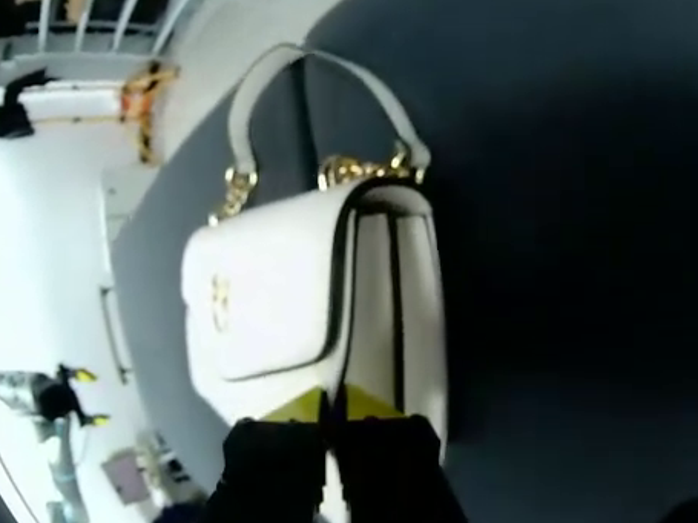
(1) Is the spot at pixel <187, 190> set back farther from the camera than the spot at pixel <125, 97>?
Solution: nope
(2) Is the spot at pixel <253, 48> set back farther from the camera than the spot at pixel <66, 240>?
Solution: nope
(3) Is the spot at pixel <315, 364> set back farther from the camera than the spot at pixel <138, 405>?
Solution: nope
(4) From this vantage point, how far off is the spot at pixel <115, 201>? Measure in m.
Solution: 2.27
